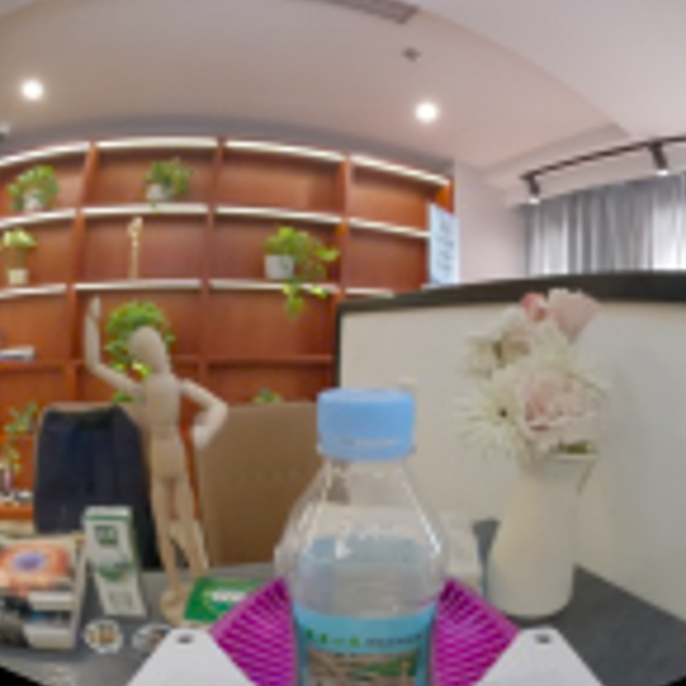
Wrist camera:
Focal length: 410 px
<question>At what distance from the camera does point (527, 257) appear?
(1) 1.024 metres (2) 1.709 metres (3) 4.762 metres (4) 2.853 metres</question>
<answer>(4)</answer>
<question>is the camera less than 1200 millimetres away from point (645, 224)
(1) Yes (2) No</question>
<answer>(2)</answer>
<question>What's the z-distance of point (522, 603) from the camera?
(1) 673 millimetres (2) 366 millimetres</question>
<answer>(2)</answer>
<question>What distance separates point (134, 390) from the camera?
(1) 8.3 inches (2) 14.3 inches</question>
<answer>(2)</answer>
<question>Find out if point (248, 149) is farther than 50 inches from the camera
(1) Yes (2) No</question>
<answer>(1)</answer>
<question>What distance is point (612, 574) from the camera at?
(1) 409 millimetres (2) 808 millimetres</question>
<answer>(1)</answer>
